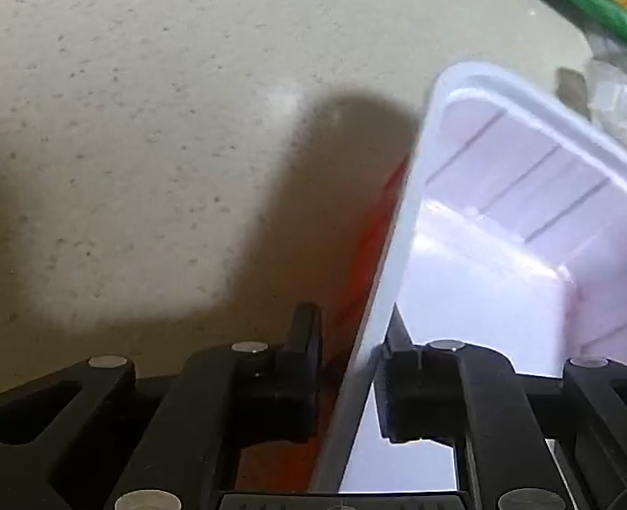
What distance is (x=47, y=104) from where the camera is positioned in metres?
0.178

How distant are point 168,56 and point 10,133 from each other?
0.063m

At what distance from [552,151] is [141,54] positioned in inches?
5.35

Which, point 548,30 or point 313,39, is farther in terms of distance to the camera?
point 548,30

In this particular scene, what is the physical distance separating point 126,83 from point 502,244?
0.135m

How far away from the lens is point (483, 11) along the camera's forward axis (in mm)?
303

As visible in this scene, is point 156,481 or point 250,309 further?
point 250,309

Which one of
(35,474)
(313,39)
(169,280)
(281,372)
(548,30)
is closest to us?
(35,474)

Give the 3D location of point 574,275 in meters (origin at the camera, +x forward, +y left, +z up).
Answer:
(0.216, -0.092, -0.009)

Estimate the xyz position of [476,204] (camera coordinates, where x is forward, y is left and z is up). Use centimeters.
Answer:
(20.9, -5.4, 1.6)

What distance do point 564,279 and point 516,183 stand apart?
0.149 ft

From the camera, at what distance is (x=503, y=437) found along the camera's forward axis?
7.7 cm

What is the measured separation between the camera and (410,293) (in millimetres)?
195

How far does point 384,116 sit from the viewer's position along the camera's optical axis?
0.236m

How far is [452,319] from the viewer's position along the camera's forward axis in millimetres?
198

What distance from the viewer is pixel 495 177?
7.80 inches

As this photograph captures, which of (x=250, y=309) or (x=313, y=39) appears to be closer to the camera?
(x=250, y=309)

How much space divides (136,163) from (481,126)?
0.335 feet

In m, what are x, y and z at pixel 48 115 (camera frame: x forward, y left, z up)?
(0.176, 0.079, 0.039)

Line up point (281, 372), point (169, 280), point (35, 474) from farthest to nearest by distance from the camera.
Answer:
point (169, 280) → point (281, 372) → point (35, 474)

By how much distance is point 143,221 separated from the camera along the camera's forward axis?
176 mm

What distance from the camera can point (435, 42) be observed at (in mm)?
271

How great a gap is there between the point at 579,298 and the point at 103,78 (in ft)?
0.581
